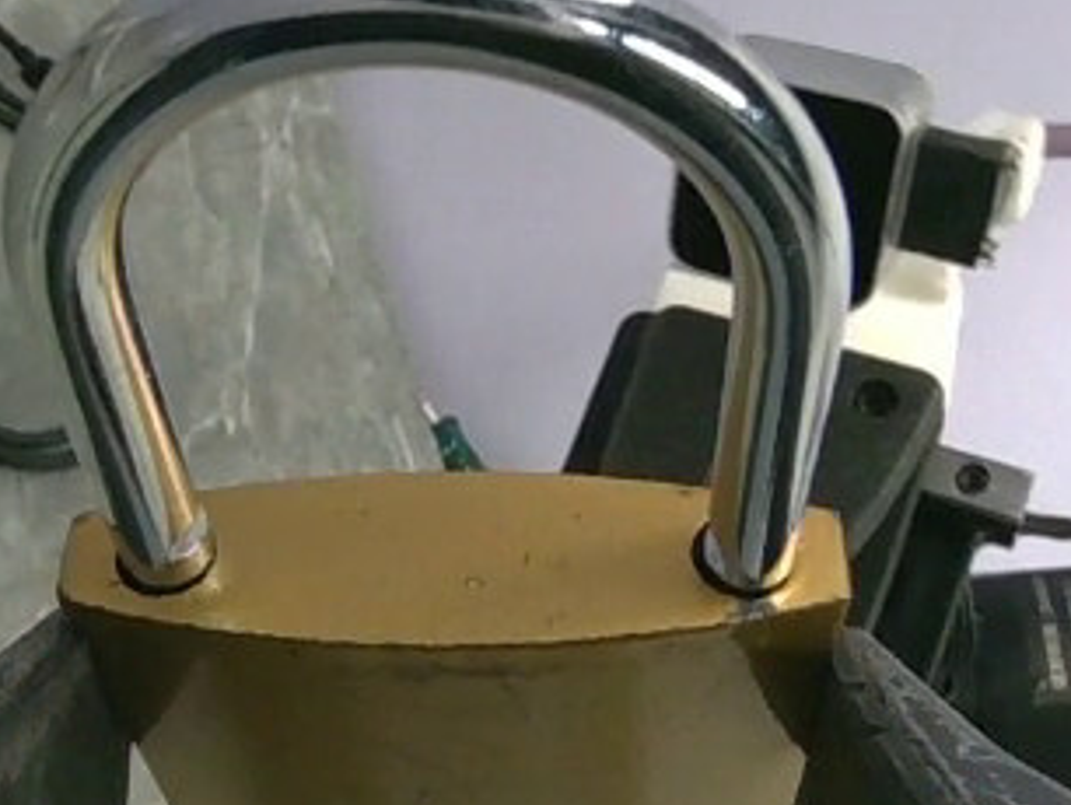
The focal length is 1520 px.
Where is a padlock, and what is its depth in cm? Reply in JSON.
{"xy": [446, 670], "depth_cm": 11.8}
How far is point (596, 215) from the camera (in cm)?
85.6
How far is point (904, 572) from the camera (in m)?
0.265
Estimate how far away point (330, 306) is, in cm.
77.5
